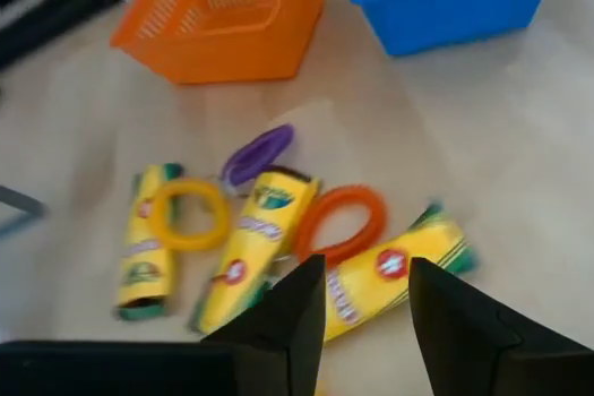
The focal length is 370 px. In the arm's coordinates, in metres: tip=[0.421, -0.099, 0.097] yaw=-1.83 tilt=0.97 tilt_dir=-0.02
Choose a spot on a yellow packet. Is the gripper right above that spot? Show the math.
Yellow packet: pixel (368, 281)
Spot straight below the gripper: (407, 334)
Offset right in the image ≈ -0.011 m
Offset up in the image ≈ 0.019 m
Image right, in the arm's axes = (cos(yaw), sin(yaw)) = (cos(-1.83), sin(-1.83)) = (-0.256, -0.967)
Image up, in the arm's axes = (-sin(yaw), cos(yaw)) = (0.967, -0.256)
Move = offset right × image right + offset up × image up = -0.011 × (-0.256, -0.967) + 0.019 × (0.967, -0.256) = (0.021, 0.006) m
Target = tip + move = (0.421, -0.099) + (0.021, 0.006) = (0.442, -0.093) m
Length of the move = √(0.021² + 0.006²) = 0.022 m
Lined up (within 0.02 m)? 0.022 ≥ 0.02, so no
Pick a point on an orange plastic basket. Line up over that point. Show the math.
Orange plastic basket: pixel (205, 41)
Spot straight below the gripper: (407, 334)
Offset right in the image ≈ -0.111 m
Offset up in the image ≈ 0.197 m
Image right, in the arm's axes = (cos(yaw), sin(yaw)) = (cos(-1.83), sin(-1.83)) = (-0.256, -0.967)
Image up, in the arm's axes = (-sin(yaw), cos(yaw)) = (0.967, -0.256)
Move = offset right × image right + offset up × image up = -0.111 × (-0.256, -0.967) + 0.197 × (0.967, -0.256) = (0.219, 0.057) m
Target = tip + move = (0.421, -0.099) + (0.219, 0.057) = (0.640, -0.042) m
Length of the move = √(0.219² + 0.057²) = 0.226 m
Lined up to begin with (within 0.02 m)? 0.226 ≥ 0.02, so no
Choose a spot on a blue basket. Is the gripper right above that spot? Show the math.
Blue basket: pixel (415, 24)
Spot straight below the gripper: (407, 334)
Offset right in the image ≈ 0.032 m
Offset up in the image ≈ 0.168 m
Image right, in the arm's axes = (cos(yaw), sin(yaw)) = (cos(-1.83), sin(-1.83)) = (-0.256, -0.967)
Image up, in the arm's axes = (-sin(yaw), cos(yaw)) = (0.967, -0.256)
Move = offset right × image right + offset up × image up = 0.032 × (-0.256, -0.967) + 0.168 × (0.967, -0.256) = (0.154, -0.074) m
Target = tip + move = (0.421, -0.099) + (0.154, -0.074) = (0.575, -0.173) m
Length of the move = √(0.154² + (-0.074)²) = 0.171 m
Lined up (within 0.02 m)? 0.171 ≥ 0.02, so no
